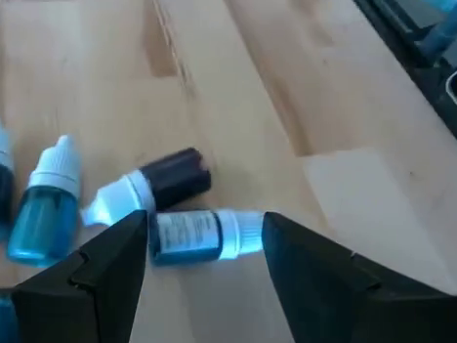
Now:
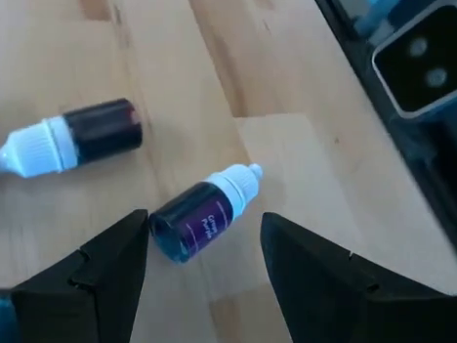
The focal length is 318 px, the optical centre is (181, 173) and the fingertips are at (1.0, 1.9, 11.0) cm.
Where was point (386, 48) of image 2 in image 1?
out of view
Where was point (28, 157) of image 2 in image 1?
[114, 209]
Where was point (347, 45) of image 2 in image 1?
[416, 72]
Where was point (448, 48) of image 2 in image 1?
out of view
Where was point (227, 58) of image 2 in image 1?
[287, 97]
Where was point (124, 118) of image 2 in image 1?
[193, 166]
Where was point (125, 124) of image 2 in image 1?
[195, 171]
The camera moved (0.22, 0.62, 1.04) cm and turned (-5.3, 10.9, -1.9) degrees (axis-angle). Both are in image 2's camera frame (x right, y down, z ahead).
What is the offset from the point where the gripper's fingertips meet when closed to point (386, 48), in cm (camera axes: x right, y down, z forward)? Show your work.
Same point in image 1: out of view, so can't triangulate
Estimated depth: about 19.6 cm
Right of the camera: about 12.8 cm
Down from the camera: about -7.8 cm
Offset = (right, down, depth) - fingertips = (12.8, -7.8, 19.6) - (1.0, 1.9, 11.0) = (11.8, -9.7, 8.6) cm
Between the fingers? no
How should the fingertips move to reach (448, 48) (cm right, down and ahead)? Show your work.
Same point in image 1: out of view, so can't triangulate
Estimated depth: about 17.0 cm
Right of the camera: about 14.5 cm
Down from the camera: about -6.8 cm
Offset = (right, down, depth) - fingertips = (14.5, -6.8, 17.0) - (1.0, 1.9, 11.0) = (13.5, -8.7, 6.0) cm
Between the fingers? no
